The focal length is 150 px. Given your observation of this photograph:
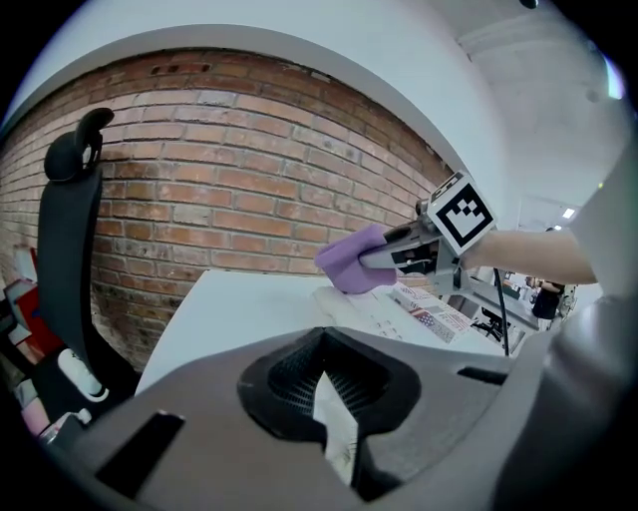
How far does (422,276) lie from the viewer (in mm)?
840

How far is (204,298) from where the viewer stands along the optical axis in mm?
278

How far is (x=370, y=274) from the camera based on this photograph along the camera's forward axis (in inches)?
10.03

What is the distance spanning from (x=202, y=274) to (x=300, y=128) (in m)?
0.518

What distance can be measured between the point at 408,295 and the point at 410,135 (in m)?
0.690

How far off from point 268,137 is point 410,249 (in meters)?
0.457

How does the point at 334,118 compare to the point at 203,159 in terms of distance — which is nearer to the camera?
the point at 203,159

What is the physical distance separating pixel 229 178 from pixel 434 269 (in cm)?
50.2

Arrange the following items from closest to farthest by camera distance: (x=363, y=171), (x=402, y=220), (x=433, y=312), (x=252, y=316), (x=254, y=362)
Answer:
(x=254, y=362), (x=252, y=316), (x=433, y=312), (x=363, y=171), (x=402, y=220)

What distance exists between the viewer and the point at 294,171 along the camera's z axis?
1.351 feet

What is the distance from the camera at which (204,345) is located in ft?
0.587

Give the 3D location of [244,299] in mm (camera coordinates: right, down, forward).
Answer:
(-178, 105, 324)

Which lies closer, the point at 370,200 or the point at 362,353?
the point at 362,353

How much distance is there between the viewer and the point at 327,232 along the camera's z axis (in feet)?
1.678

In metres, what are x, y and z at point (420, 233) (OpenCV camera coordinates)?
(0.133, -0.029, 0.179)

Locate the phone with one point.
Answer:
(389, 309)

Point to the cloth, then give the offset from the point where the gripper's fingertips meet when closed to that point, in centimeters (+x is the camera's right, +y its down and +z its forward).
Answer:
[351, 261], offset (4.4, -4.1, 14.3)

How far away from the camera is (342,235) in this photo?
0.538 meters

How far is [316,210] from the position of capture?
1.556 feet
